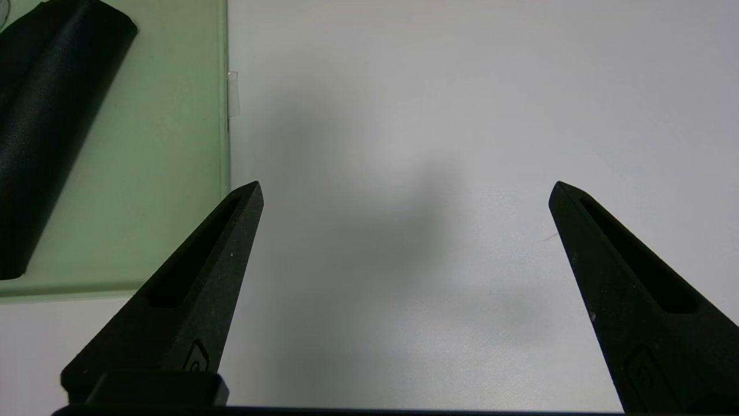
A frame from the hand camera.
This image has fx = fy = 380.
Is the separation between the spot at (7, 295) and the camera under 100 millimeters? no
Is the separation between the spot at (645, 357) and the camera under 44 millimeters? no
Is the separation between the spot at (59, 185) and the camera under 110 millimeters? no
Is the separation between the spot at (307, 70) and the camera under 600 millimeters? yes
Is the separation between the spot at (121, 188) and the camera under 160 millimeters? no
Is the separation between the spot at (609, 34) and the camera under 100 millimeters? no
